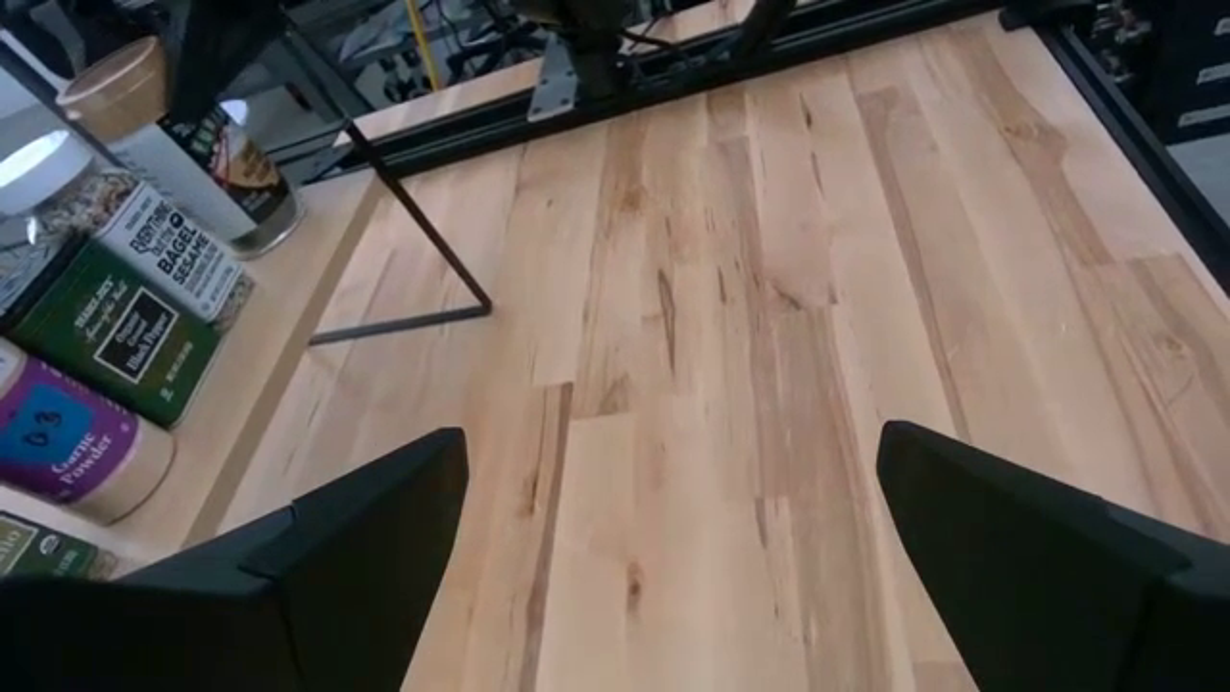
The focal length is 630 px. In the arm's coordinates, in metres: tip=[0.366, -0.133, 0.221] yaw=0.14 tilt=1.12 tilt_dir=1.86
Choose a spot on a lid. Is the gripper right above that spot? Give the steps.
Lid: at (49, 162)
Spot straight below the gripper: below the picture
Gap right in the picture ≈ -0.263 m
Gap up in the picture ≈ 0.184 m
Picture right, in the arm's axes = (cos(yaw), sin(yaw)) = (cos(0.14), sin(0.14)) = (0.990, 0.140)
Picture up, in the arm's axes = (-sin(yaw), cos(yaw)) = (-0.140, 0.990)
Move = gap right * picture right + gap up * picture up = -0.263 * (0.990, 0.140) + 0.184 * (-0.140, 0.990) = (-0.286, 0.145) m
Target = tip + move = (0.366, -0.133) + (-0.286, 0.145) = (0.080, 0.012) m
Length of the move = sqrt((-0.286)^2 + 0.145^2) = 0.321 m
Lined up (within 0.02 m)? 0.321 >= 0.02, so no
